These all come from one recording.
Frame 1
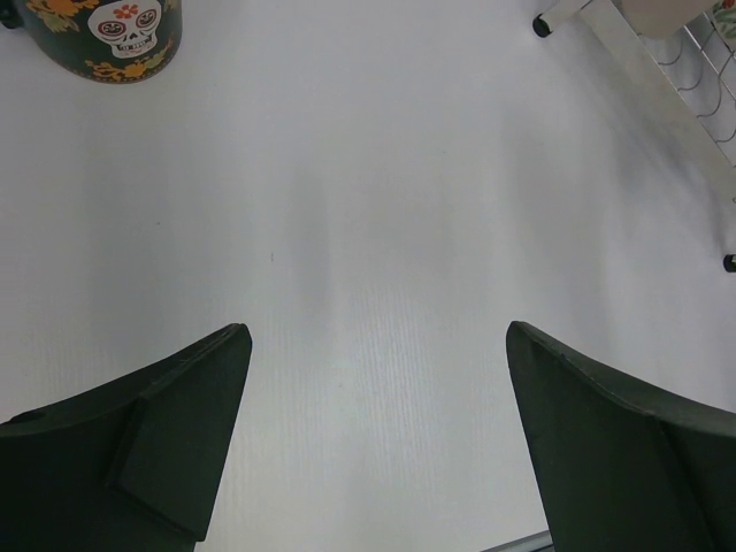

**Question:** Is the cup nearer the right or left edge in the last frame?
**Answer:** left

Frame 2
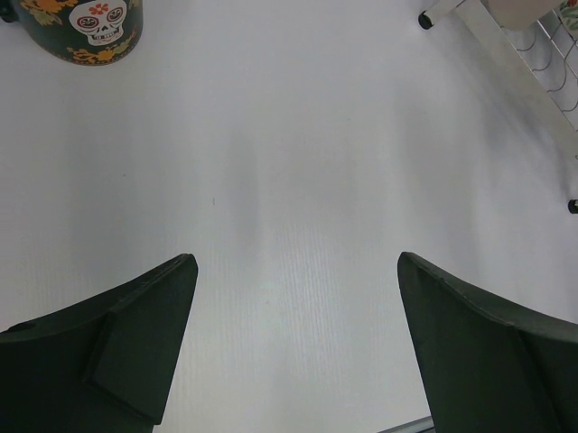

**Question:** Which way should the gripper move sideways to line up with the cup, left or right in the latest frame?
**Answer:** left

